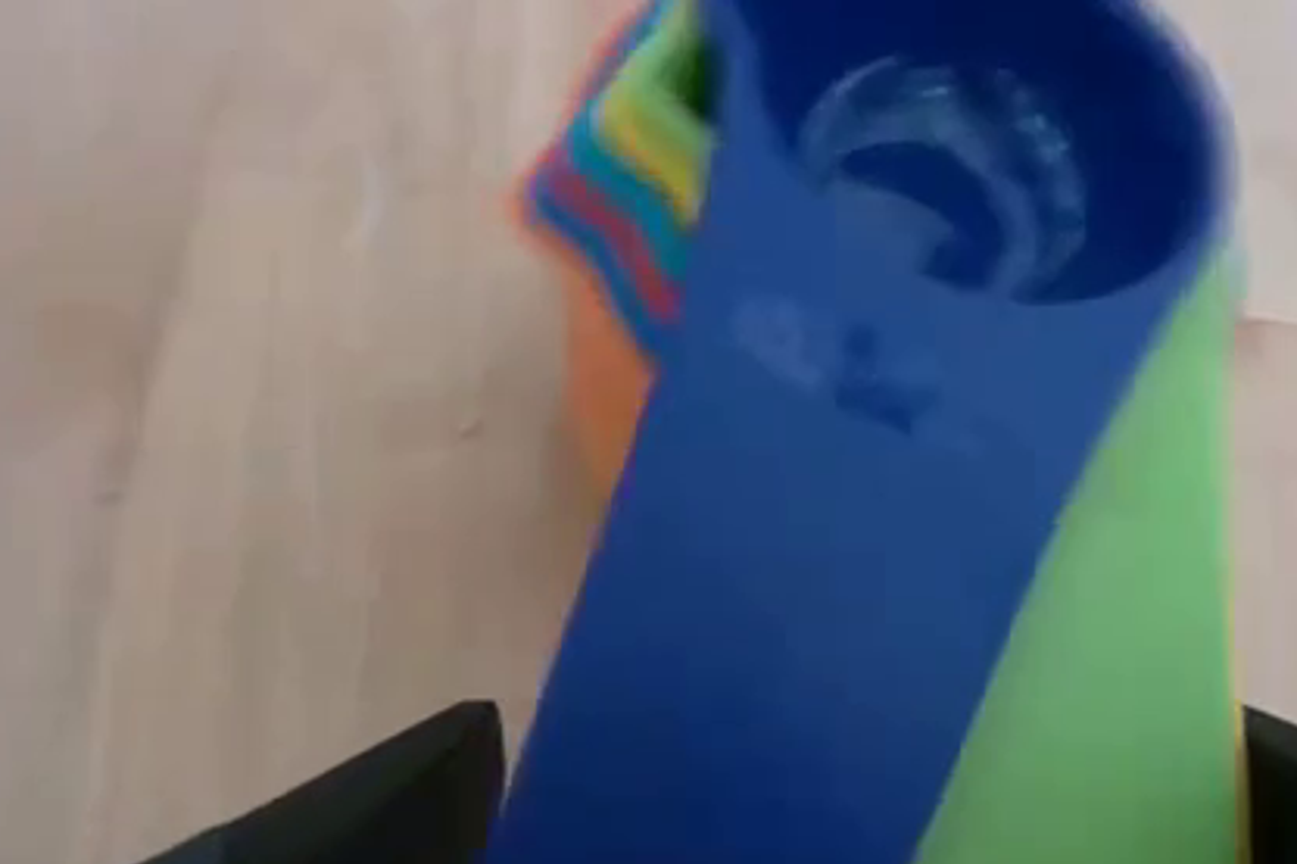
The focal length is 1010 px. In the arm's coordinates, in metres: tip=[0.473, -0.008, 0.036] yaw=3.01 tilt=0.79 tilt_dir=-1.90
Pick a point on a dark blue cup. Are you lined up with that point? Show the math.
Dark blue cup: at (989, 188)
Going straight down, the gripper lands at: (837, 740)
Gap right in the picture: about 0.005 m
Gap up in the picture: about 0.044 m
Picture right, in the arm's axes = (cos(yaw), sin(yaw)) = (cos(3.01), sin(3.01)) = (-0.991, 0.131)
Picture up, in the arm's axes = (-sin(yaw), cos(yaw)) = (-0.131, -0.991)
Move = gap right * picture right + gap up * picture up = 0.005 * (-0.991, 0.131) + 0.044 * (-0.131, -0.991) = (-0.011, -0.043) m
New position = tip + move = (0.473, -0.008) + (-0.011, -0.043) = (0.462, -0.051) m
Length of the move = sqrt((-0.011)^2 + (-0.043)^2) = 0.044 m
Lined up (within 0.02 m)? 0.044 >= 0.02, so no
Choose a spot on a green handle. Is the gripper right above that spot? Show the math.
Green handle: at (1108, 778)
Going straight down, the gripper lands at: (837, 740)
Gap right in the picture: about 0.015 m
Gap up in the picture: about -0.009 m
Picture right, in the arm's axes = (cos(yaw), sin(yaw)) = (cos(3.01), sin(3.01)) = (-0.991, 0.131)
Picture up, in the arm's axes = (-sin(yaw), cos(yaw)) = (-0.131, -0.991)
Move = gap right * picture right + gap up * picture up = 0.015 * (-0.991, 0.131) + (-0.009) * (-0.131, -0.991) = (-0.014, 0.011) m
New position = tip + move = (0.473, -0.008) + (-0.014, 0.011) = (0.459, 0.003) m
Length of the move = sqrt((-0.014)^2 + 0.011^2) = 0.018 m
Lined up (within 0.02 m)? 0.018 < 0.02, so yes
